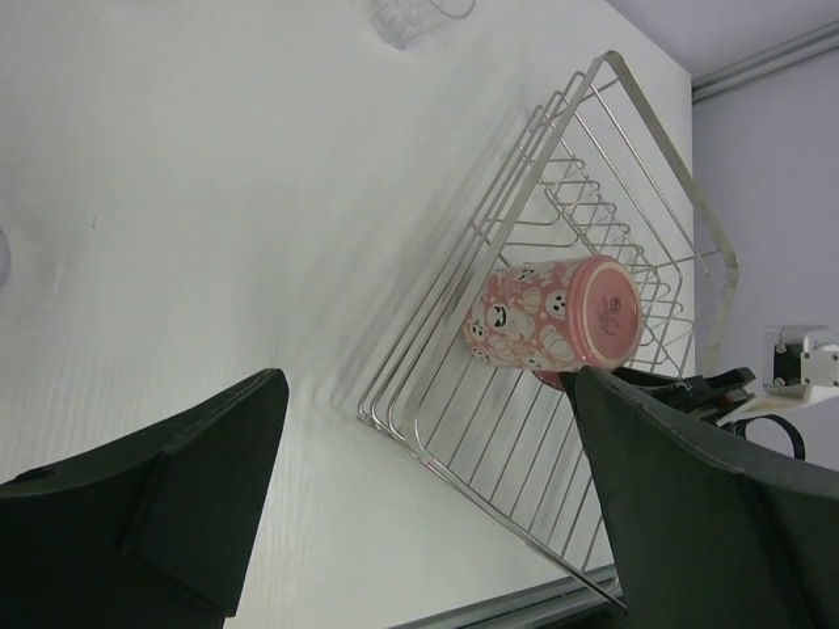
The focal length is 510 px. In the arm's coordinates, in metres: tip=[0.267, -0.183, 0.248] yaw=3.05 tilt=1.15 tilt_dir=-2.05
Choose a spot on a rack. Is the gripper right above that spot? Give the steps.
Rack: pixel (525, 433)
Going straight down, the gripper lands at: (203, 385)
Offset right in the picture ≈ 0.308 m
Offset up in the picture ≈ -0.048 m
Picture right, in the arm's axes = (cos(yaw), sin(yaw)) = (cos(3.05), sin(3.05)) = (-0.996, 0.091)
Picture up, in the arm's axes = (-sin(yaw), cos(yaw)) = (-0.091, -0.996)
Move = offset right × picture right + offset up × picture up = 0.308 × (-0.996, 0.091) + (-0.048) × (-0.091, -0.996) = (-0.302, 0.076) m
Target = tip + move = (0.267, -0.183) + (-0.302, 0.076) = (-0.035, -0.107) m
Distance to move = √((-0.302)² + 0.076²) = 0.311 m
Lined up (within 0.02 m)? 0.311 ≥ 0.02, so no
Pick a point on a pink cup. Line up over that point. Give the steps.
Pink cup: pixel (551, 315)
Going straight down, the gripper lands at: (203, 385)
Offset right in the picture ≈ 0.190 m
Offset up in the picture ≈ 0.047 m
Picture right, in the arm's axes = (cos(yaw), sin(yaw)) = (cos(3.05), sin(3.05)) = (-0.996, 0.091)
Picture up, in the arm's axes = (-sin(yaw), cos(yaw)) = (-0.091, -0.996)
Move = offset right × picture right + offset up × picture up = 0.190 × (-0.996, 0.091) + 0.047 × (-0.091, -0.996) = (-0.194, -0.030) m
Target = tip + move = (0.267, -0.183) + (-0.194, -0.030) = (0.073, -0.213) m
Distance to move = √((-0.194)² + (-0.030)²) = 0.196 m
Lined up before moving (within 0.02 m)? 0.196 ≥ 0.02, so no
